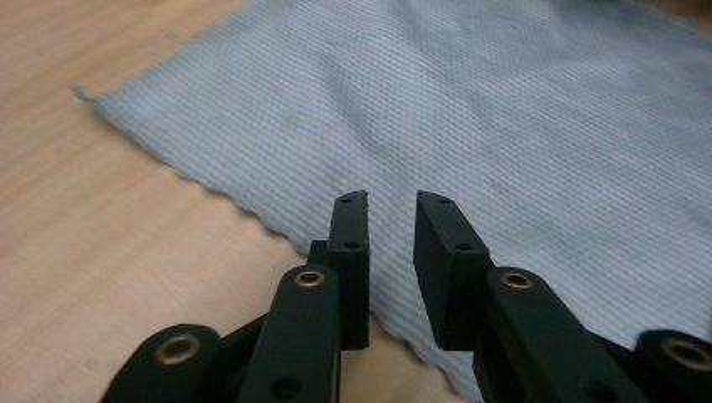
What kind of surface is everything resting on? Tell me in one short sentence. It looks like a light wooden surface with visible grain.
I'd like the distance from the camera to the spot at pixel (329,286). 66 mm.
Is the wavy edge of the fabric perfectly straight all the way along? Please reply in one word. No
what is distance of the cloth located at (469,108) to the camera 180 mm.
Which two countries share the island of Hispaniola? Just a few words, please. Haiti and the Dominican Republic
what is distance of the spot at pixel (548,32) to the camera 216 mm.
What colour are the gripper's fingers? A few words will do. Black
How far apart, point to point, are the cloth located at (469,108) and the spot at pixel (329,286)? 143 mm.
